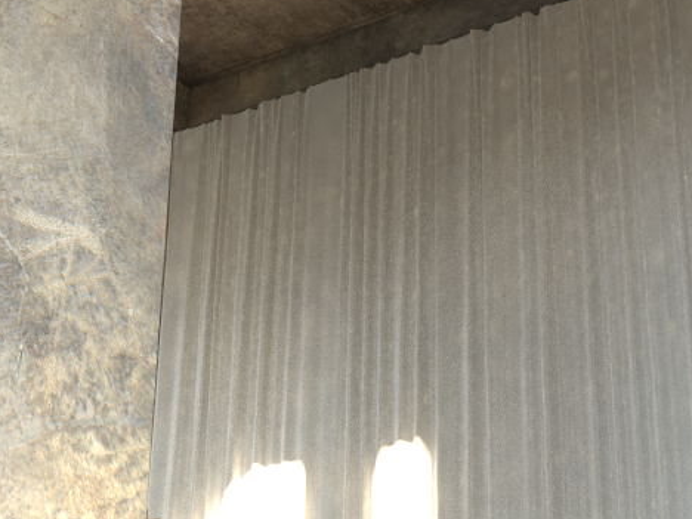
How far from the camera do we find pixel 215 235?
47.8ft

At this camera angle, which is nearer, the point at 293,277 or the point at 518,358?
the point at 518,358

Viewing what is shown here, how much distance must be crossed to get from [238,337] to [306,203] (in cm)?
161

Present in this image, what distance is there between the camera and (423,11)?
14.2m

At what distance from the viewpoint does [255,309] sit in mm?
13925

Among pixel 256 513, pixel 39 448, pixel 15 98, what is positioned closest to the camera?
pixel 39 448

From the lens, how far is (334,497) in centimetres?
1244

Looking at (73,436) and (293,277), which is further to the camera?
(293,277)

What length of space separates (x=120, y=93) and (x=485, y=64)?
403 inches

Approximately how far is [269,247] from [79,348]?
11.0m

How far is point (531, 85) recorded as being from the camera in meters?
12.8

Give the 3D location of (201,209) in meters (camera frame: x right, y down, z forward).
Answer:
(-1.62, -0.55, 14.92)

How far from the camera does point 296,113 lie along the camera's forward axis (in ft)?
47.8

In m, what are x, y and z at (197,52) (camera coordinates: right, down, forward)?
(-1.68, -2.34, 15.27)

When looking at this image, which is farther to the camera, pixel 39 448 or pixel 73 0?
pixel 73 0

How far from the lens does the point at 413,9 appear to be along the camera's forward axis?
14.3 metres

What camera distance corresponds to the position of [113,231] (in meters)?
3.20

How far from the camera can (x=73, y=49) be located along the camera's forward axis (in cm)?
324

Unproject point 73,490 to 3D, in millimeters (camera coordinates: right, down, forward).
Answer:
(-606, 514, 2895)

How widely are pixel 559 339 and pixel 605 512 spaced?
5.58 ft

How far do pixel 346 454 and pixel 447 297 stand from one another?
5.90 ft

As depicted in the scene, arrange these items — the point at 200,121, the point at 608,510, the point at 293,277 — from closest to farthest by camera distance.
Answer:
the point at 608,510 → the point at 293,277 → the point at 200,121

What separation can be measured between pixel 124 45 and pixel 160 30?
0.17 m
